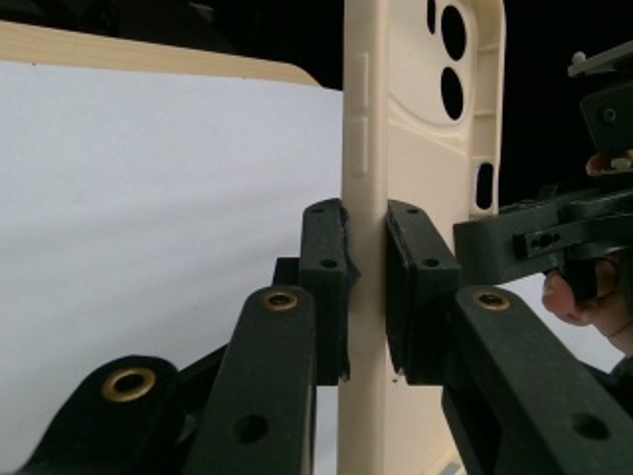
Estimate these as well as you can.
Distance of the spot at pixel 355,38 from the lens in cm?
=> About 10.1 centimeters.
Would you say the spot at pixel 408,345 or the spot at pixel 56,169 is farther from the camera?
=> The spot at pixel 56,169.
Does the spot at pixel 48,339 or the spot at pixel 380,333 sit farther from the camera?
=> The spot at pixel 48,339.
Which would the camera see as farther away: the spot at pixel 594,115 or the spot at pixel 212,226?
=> The spot at pixel 212,226.
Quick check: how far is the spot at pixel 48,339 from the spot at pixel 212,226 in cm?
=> About 12.3 centimeters.
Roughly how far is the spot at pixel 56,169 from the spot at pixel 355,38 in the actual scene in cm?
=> About 23.6 centimeters.
